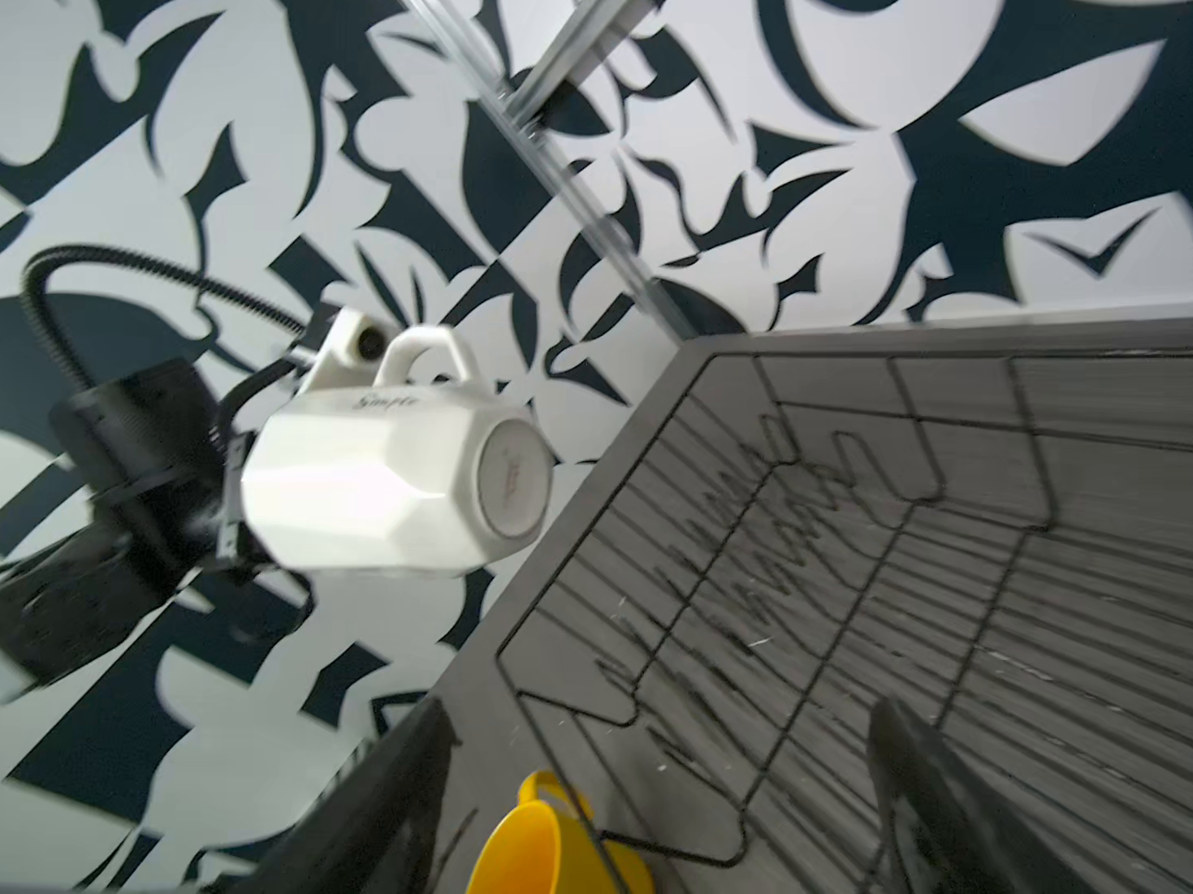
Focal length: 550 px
For the dish rack at 1137,557 to get to the white mug at 390,476, it must be dragged across the image to the left.
depth from camera, the dish rack at 1137,557 vs the white mug at 390,476: farther
Compared with the yellow mug at 536,858, the white mug at 390,476 is, in distance from the camera, closer.
In this shot, the vertical image direction of the white mug at 390,476 with respect to the yellow mug at 536,858 is up.
